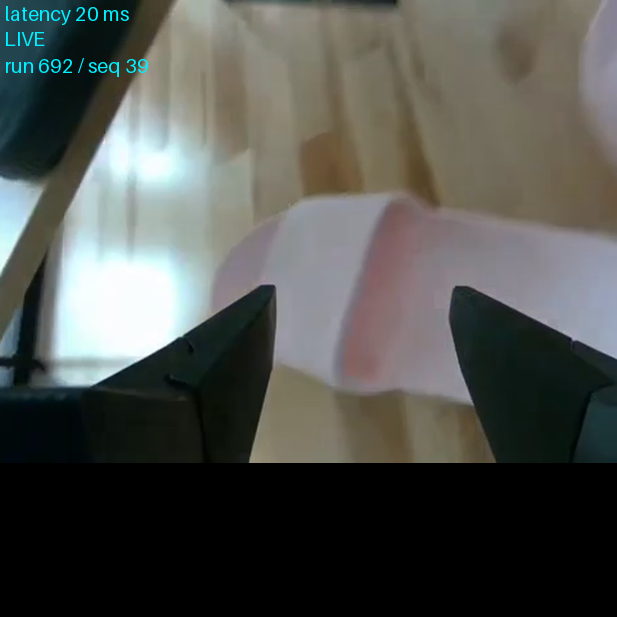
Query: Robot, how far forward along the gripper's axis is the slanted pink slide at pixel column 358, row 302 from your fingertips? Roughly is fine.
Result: 0.13 meters
